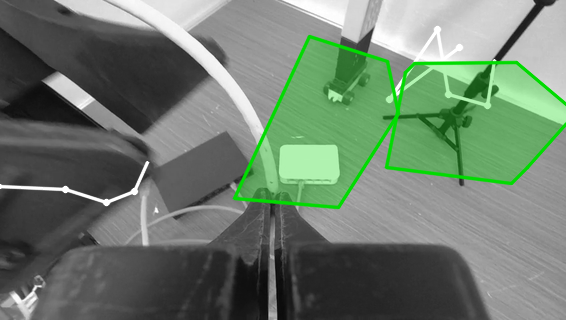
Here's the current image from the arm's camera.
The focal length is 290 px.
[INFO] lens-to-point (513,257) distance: 44 cm.
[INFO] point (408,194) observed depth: 50 cm.
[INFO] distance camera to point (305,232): 9 cm.
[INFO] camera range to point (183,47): 11 cm.
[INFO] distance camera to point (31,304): 44 cm.
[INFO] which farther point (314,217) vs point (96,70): Point (314,217).
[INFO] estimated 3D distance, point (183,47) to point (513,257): 55 cm.
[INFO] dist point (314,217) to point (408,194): 17 cm.
